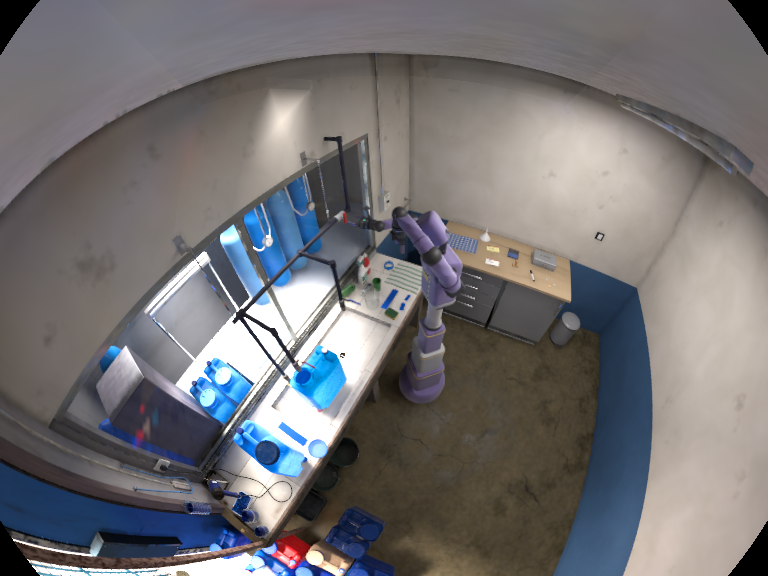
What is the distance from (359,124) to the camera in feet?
5.23

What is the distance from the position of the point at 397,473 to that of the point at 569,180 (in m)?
2.96

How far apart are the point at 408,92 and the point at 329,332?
220.6 cm

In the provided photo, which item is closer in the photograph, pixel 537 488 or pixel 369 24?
pixel 369 24

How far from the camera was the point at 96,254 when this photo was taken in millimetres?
512

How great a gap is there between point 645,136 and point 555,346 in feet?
7.82

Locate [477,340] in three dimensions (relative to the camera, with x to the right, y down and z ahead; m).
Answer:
(1.032, 0.579, 2.828)

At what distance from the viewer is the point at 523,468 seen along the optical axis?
6.066ft

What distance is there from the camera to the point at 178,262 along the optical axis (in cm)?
84.8

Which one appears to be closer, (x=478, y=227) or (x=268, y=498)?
(x=268, y=498)

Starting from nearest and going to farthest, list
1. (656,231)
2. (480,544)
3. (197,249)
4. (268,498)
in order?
1. (197,249)
2. (268,498)
3. (480,544)
4. (656,231)

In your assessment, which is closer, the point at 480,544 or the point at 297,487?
the point at 297,487

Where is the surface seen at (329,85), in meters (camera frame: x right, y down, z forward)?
(-0.305, -1.133, 1.198)

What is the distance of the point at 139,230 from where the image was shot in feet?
2.13

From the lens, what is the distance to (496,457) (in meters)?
1.96

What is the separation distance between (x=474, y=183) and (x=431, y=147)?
1.771ft

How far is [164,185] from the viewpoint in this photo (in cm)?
68.4

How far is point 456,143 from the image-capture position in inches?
85.81

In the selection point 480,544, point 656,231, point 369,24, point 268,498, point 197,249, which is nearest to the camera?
point 369,24

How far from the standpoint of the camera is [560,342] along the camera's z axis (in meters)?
2.62

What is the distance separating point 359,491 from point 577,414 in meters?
2.28

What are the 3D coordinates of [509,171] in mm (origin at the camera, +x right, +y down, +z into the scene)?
(1138, -1057, 2117)

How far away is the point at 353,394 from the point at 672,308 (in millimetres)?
2707
